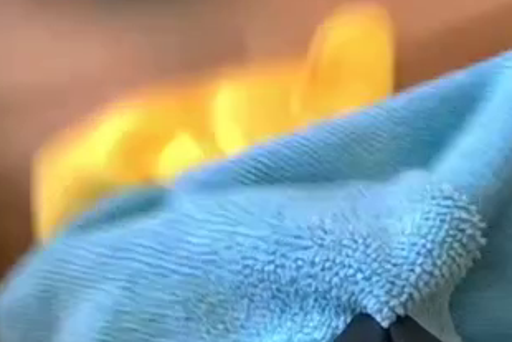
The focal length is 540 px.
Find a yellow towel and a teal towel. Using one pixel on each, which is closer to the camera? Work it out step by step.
Yellow towel: pixel (194, 121), depth ≈ 22.5 cm
Teal towel: pixel (403, 278), depth ≈ 10.4 cm
Compare the depths: 10.4 < 22.5
Closer to the camera: teal towel
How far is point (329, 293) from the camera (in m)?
0.107
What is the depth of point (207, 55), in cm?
24.0
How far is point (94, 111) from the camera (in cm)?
24.2
